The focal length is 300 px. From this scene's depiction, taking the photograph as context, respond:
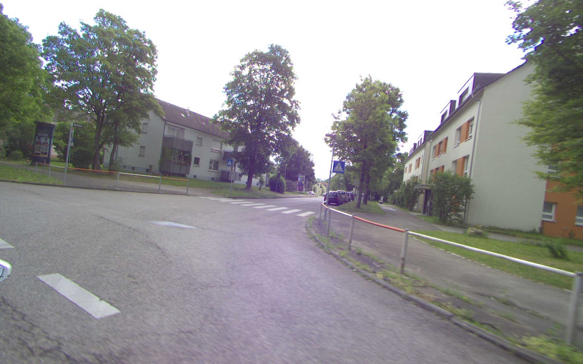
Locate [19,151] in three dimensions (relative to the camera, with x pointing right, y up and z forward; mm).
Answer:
(-32042, 4363, 35105)

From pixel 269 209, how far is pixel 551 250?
12775 millimetres

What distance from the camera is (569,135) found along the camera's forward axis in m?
7.28

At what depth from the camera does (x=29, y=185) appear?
15.7 meters

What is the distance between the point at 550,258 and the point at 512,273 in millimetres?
4134

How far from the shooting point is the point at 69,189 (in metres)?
15.8

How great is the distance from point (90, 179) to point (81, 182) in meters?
4.16

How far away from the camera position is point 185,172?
117ft

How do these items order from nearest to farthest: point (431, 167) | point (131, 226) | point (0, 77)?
1. point (131, 226)
2. point (0, 77)
3. point (431, 167)

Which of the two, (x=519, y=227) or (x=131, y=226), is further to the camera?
(x=519, y=227)

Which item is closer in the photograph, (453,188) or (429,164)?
(453,188)

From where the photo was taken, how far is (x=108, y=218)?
8506mm

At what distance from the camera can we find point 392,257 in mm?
7741

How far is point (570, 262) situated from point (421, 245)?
4.77 metres

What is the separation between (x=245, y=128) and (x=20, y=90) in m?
21.5

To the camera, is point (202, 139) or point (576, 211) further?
point (202, 139)

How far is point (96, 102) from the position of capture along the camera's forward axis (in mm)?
23157

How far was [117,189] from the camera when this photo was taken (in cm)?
1818

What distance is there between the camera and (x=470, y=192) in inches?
751

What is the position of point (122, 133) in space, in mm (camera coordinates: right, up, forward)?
(-15134, 4885, 26565)

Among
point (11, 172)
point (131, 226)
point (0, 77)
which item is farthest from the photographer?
point (0, 77)

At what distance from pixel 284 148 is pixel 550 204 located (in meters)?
23.7

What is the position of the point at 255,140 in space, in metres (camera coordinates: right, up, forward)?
(-4.12, 5.21, 32.71)
